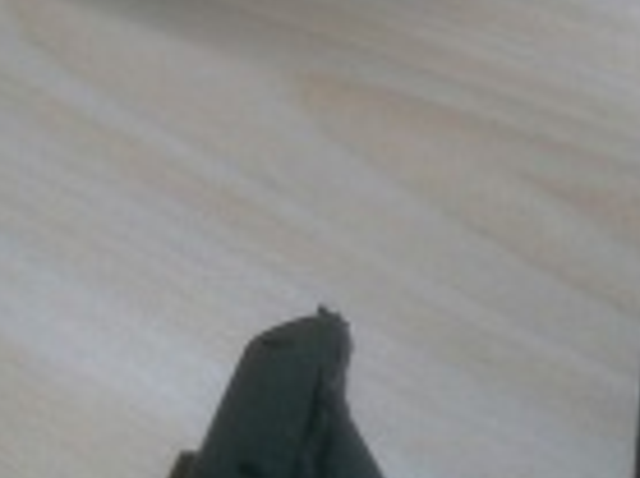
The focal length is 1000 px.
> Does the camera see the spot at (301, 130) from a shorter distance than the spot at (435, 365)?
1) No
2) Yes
1) No
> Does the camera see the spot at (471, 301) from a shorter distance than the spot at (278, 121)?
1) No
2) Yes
2) Yes
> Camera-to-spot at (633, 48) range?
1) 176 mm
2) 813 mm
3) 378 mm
1) 176 mm
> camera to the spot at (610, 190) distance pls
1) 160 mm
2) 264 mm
1) 160 mm
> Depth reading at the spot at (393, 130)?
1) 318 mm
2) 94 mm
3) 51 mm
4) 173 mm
4) 173 mm
